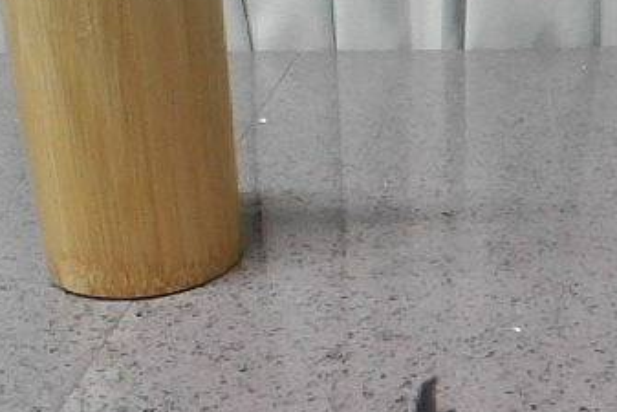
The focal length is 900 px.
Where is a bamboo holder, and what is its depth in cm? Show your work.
Pixel: (121, 110)
Edge pixels: (21, 124), (229, 103)
Size in the image = √((229 - 21)² + (124 - 103)²) = 209 px
Real size ≈ 7.7 cm
Depth = focal length × real size / size in the image = 900 × 7.7 / 209 = 33.2 cm
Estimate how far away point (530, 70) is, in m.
0.68
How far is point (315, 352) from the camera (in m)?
0.32
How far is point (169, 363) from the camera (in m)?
0.31
